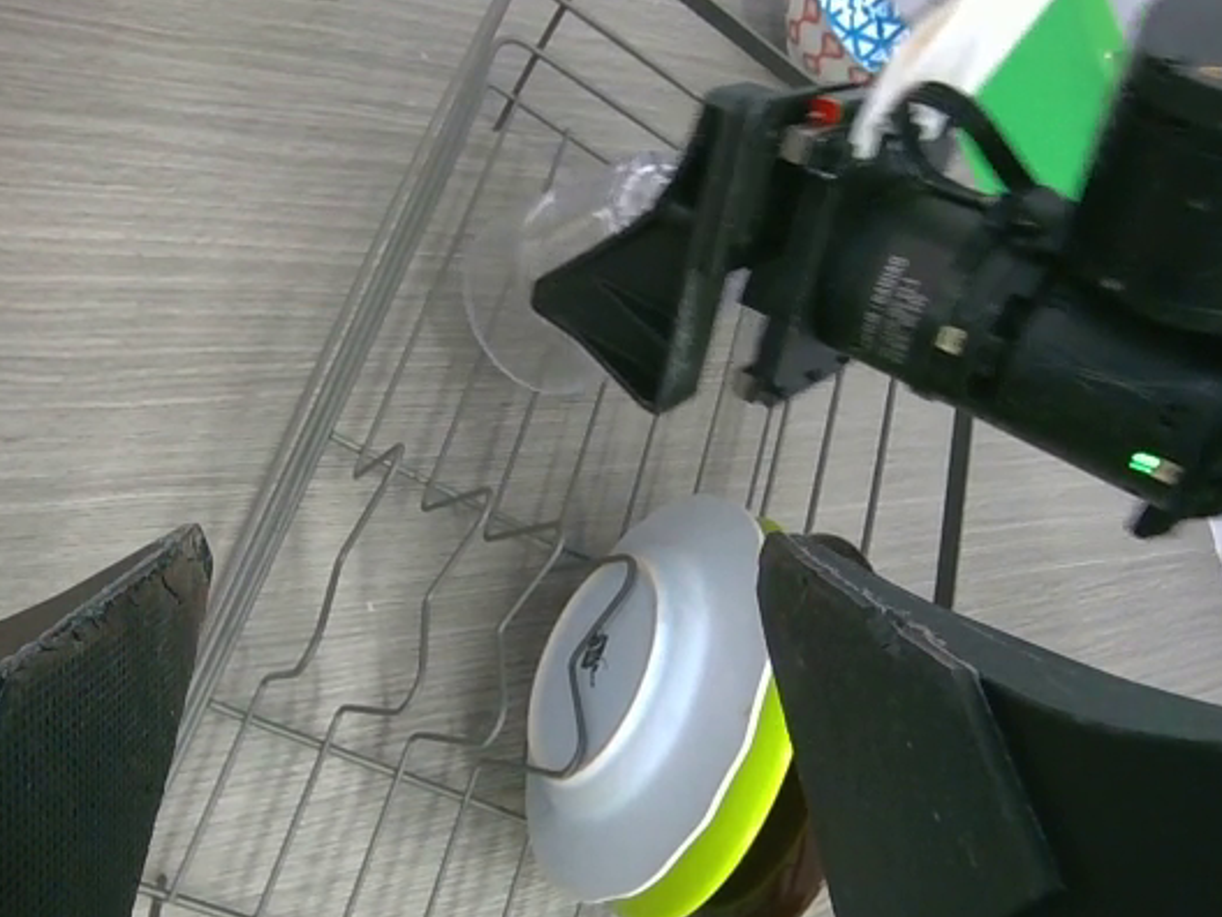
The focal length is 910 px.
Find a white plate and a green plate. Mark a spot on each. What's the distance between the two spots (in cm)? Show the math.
White plate: pixel (674, 681), depth ≈ 27.9 cm
Green plate: pixel (725, 841), depth ≈ 25.8 cm
Gap in the image plane ≈ 4.2 cm
Depth gap = 27.9 − 25.8 = 2.1 cm
Total distance = √(gap in the image plane² + depth gap²) = √(4.2² + 2.1²) = 4.7 cm
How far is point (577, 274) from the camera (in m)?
0.313
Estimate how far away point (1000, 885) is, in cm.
8.1
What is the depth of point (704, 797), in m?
0.258
